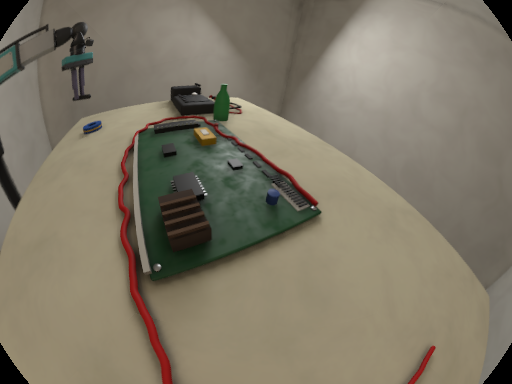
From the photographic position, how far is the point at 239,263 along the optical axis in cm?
24.8

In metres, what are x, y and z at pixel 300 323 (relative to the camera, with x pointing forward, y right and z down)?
(0.186, 0.058, 0.172)

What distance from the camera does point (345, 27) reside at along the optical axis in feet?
4.59

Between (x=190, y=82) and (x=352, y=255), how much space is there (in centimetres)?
241.4

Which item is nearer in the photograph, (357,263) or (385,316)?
(385,316)

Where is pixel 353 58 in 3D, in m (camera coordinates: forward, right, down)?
(1.539, 1.201, -1.644)

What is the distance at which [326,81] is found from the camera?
1997 millimetres

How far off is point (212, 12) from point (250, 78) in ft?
3.76

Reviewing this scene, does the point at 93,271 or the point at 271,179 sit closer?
the point at 93,271

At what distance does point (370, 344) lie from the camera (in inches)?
6.02

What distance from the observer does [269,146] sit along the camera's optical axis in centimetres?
58.6

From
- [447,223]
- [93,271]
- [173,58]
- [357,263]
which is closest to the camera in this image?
[93,271]

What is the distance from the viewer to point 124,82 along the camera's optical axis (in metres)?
1.40

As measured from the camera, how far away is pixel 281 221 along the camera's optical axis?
0.31 metres

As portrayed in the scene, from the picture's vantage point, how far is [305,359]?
5.71 inches

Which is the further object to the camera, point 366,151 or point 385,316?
point 366,151

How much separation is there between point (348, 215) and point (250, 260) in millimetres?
254

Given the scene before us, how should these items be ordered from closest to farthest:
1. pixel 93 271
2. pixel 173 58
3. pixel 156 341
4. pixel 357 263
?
pixel 156 341 → pixel 93 271 → pixel 357 263 → pixel 173 58

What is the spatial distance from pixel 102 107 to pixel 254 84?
6.981 feet

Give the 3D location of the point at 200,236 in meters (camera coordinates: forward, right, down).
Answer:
(0.239, -0.078, 0.063)

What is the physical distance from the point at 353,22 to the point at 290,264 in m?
2.73

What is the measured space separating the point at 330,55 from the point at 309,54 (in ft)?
1.28

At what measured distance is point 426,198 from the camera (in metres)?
1.29
